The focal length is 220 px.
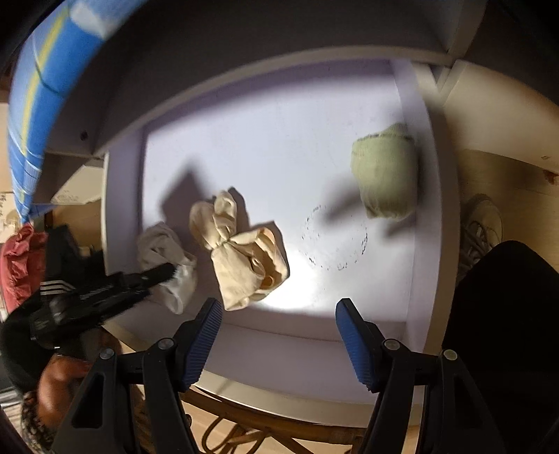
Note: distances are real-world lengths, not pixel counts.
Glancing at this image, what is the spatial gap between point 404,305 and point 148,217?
393mm

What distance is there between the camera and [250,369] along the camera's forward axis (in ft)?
0.564

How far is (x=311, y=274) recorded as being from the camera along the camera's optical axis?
0.232 meters

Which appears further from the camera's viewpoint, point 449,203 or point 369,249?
point 369,249

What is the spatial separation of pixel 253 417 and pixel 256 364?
0.122 meters

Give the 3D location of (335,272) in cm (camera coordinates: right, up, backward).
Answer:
(6.0, -3.0, -22.3)

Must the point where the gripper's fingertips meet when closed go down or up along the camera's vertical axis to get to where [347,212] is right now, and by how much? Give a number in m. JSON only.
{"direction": "up", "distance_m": 0.069}

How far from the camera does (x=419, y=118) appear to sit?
4.87 inches

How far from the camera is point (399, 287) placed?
199 mm

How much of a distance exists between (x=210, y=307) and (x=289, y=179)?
0.555ft

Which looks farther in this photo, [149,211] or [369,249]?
[149,211]

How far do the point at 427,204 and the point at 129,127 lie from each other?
12.66 inches

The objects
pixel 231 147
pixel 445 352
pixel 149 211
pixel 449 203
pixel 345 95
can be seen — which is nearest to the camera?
pixel 445 352

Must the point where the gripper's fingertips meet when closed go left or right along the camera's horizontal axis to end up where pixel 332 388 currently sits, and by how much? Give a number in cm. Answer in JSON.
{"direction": "right", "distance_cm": 4.2}

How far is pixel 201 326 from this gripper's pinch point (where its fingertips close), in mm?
54

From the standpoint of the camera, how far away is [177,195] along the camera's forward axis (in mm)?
288

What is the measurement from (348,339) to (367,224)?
0.468 ft

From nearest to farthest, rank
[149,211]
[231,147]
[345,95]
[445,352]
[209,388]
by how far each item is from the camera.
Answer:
[445,352], [209,388], [345,95], [231,147], [149,211]

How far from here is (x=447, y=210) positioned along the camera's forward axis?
0.108m

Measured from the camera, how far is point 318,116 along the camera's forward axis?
0.208m

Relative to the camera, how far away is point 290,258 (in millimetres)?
238

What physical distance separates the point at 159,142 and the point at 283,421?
0.459 meters

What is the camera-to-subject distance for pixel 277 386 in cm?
14.7

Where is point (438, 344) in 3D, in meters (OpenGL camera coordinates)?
(0.120, -0.076, -0.114)

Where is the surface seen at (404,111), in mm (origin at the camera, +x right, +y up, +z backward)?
(128, 136, -162)

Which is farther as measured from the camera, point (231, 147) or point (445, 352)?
point (231, 147)

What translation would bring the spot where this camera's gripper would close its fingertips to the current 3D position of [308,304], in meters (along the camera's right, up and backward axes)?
(0.032, -0.033, -0.107)
